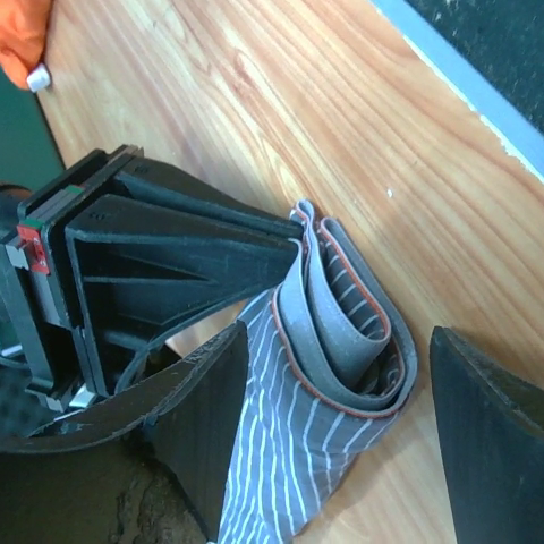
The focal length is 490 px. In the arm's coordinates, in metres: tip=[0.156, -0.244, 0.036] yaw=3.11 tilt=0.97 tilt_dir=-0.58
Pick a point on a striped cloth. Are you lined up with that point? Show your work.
Striped cloth: at (333, 363)
Spot straight below the gripper: (351, 329)
Gap right in the image ≈ -0.002 m
Gap up in the image ≈ -0.012 m
Image right, in the arm's axes = (cos(yaw), sin(yaw)) = (cos(3.11), sin(3.11)) = (-1.000, 0.032)
Image up, in the arm's axes = (-sin(yaw), cos(yaw)) = (-0.032, -1.000)
Move = gap right × image right + gap up × image up = -0.002 × (-1.000, 0.032) + (-0.012) × (-0.032, -1.000) = (0.002, 0.012) m
Goal = tip + move = (0.156, -0.244) + (0.002, 0.012) = (0.158, -0.232) m
Distance to move = √(0.002² + 0.012²) = 0.012 m
Lined up (within 0.02 m)? 0.012 < 0.02, so yes
